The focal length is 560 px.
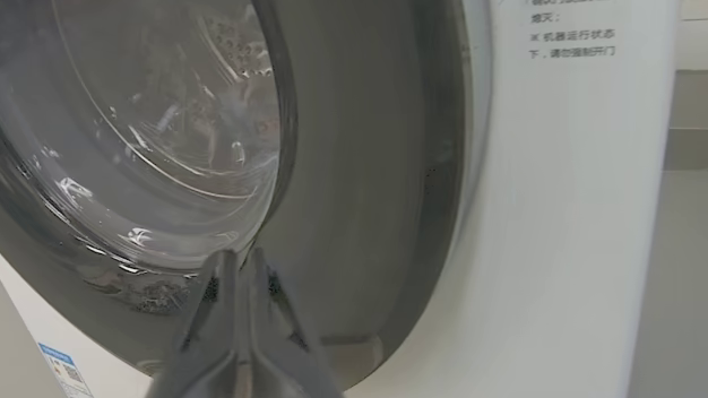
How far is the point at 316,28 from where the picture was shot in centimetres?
20.4

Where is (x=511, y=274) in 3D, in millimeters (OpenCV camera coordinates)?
(70, 34, 279)

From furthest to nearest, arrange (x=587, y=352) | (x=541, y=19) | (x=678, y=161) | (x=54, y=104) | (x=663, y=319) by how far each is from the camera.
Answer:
(x=678, y=161) → (x=663, y=319) → (x=54, y=104) → (x=587, y=352) → (x=541, y=19)

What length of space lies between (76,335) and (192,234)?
24.7 cm

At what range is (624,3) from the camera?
201 millimetres

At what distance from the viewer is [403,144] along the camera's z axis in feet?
0.698

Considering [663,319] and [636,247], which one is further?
[663,319]

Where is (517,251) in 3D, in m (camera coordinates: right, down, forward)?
(0.070, 0.023, 0.271)

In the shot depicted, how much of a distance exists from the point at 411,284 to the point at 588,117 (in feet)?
0.307

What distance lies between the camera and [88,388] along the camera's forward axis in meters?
0.596

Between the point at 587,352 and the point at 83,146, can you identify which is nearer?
the point at 587,352

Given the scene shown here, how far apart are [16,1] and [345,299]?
0.309 meters

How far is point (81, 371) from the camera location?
578 mm

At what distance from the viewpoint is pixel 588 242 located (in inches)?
10.02

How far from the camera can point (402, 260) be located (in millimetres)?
245

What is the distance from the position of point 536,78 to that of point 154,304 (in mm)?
289

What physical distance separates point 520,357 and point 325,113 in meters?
0.166

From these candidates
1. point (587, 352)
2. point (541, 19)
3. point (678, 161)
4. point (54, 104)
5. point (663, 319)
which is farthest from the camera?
point (678, 161)

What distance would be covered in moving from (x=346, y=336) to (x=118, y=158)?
23.7 centimetres

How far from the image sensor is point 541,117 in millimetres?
233

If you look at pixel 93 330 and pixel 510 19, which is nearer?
pixel 510 19

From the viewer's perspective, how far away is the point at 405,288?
0.253 m

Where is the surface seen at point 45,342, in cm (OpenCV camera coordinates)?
(-34.6, 16.5, 58.0)
